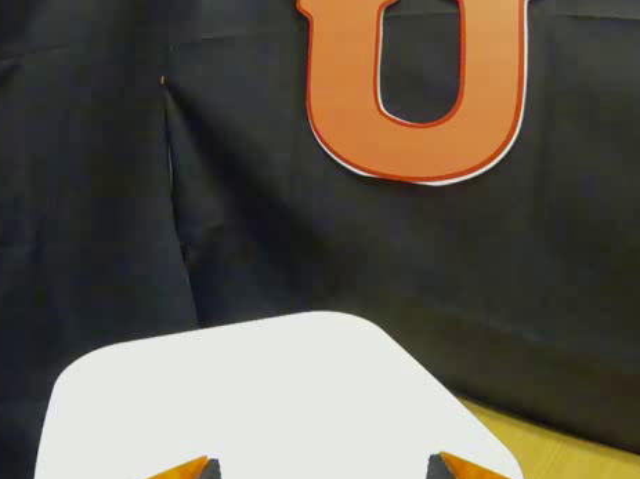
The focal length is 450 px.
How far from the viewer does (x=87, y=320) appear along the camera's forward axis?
27.50 inches

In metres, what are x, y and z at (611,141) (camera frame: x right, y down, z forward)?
(0.242, -0.101, 0.306)

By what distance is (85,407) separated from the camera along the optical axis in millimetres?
176

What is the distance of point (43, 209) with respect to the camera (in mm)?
623

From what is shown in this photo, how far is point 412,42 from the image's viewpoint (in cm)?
41.4

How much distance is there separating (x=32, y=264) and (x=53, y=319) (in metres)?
0.12

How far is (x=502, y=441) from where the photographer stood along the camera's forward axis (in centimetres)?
45.1

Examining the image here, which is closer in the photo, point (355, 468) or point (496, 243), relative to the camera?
point (355, 468)

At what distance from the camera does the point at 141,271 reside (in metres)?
0.72

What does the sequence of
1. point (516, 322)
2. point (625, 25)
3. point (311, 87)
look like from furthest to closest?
point (311, 87)
point (516, 322)
point (625, 25)

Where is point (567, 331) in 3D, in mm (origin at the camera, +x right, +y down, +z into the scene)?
(238, 96, 369)

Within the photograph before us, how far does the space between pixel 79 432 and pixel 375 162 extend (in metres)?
0.40

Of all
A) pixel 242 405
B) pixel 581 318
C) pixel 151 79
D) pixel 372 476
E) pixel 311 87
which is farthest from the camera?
pixel 151 79

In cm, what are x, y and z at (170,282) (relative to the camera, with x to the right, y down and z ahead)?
(-26.6, 8.2, 75.1)

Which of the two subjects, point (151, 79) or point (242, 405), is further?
point (151, 79)

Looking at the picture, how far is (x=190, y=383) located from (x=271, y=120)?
44.3 cm

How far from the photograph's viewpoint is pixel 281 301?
65.8cm

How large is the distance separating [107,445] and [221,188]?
55.4 cm

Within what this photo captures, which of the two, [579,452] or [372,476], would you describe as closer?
[372,476]

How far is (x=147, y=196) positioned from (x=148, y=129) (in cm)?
13.0

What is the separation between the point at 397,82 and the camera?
435 mm

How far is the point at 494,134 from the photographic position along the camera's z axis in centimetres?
37.9

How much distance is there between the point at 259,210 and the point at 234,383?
441 millimetres
